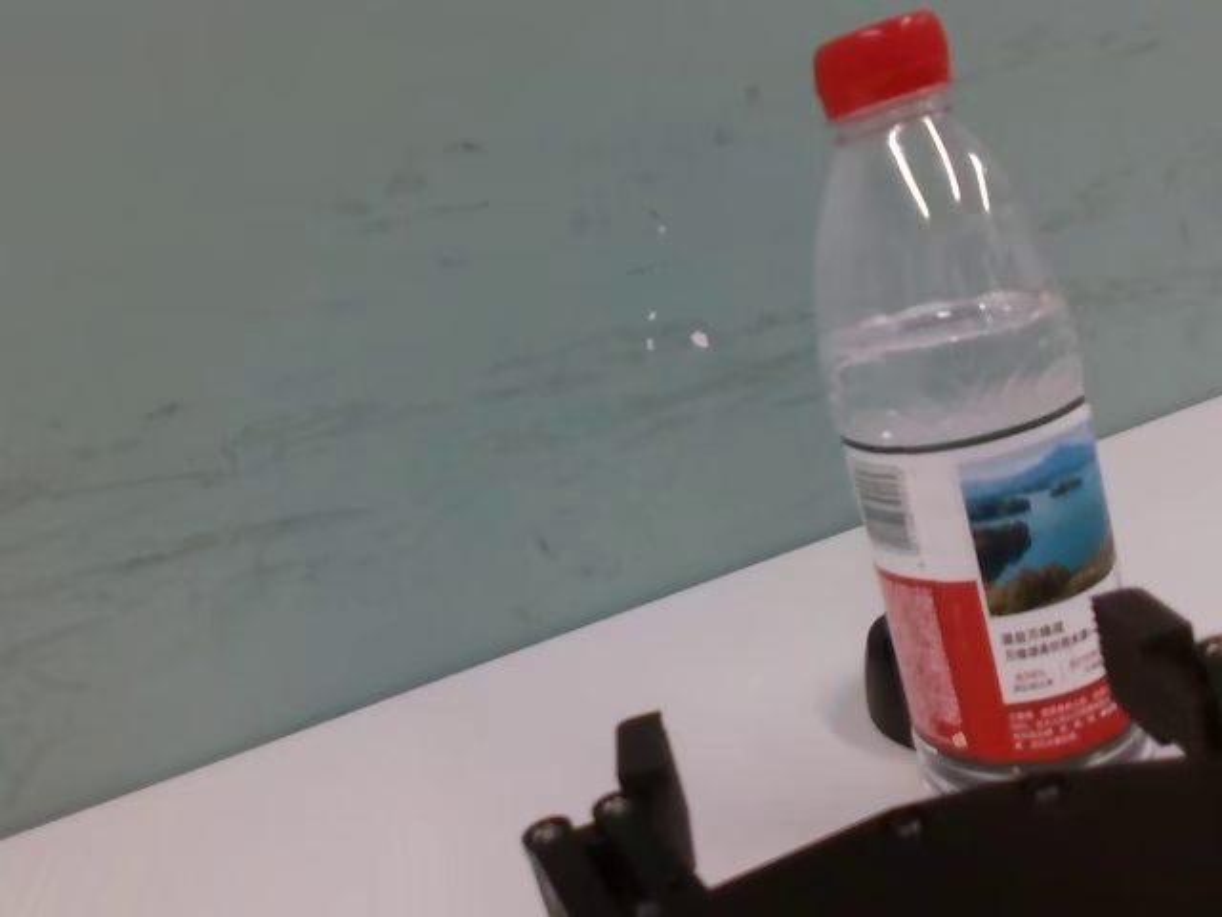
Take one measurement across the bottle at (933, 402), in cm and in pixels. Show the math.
True size ≈ 6.1 cm
Opposite edges: (835, 422), (1080, 373)
Size in pixels = √((1080 - 835)² + (422 - 373)²) = 250 px
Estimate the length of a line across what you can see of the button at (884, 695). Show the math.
True size ≈ 4.1 cm
Opposite edges: (870, 625), (894, 742)
Size in pixels = √((894 - 870)² + (742 - 625)²) = 119 px
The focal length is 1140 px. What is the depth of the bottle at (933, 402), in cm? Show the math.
Distance from the camera = focal length · true size / size in pixels = 1140 · 6.1 / 250 = 27.8 cm
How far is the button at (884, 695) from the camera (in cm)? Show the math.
Distance from the camera = focal length · true size / size in pixels = 1140 · 4.1 / 119 = 39.3 cm
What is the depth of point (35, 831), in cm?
51.5
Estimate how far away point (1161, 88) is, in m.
0.634
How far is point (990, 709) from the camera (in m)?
0.301
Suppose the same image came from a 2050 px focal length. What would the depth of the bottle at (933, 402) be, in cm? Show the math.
Distance from the camera = focal length · true size / size in pixels = 2050 · 6.1 / 250 = 50.0 cm
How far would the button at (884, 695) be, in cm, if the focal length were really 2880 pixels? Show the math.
Distance from the camera = focal length · true size / size in pixels = 2880 · 4.1 / 119 = 99.2 cm
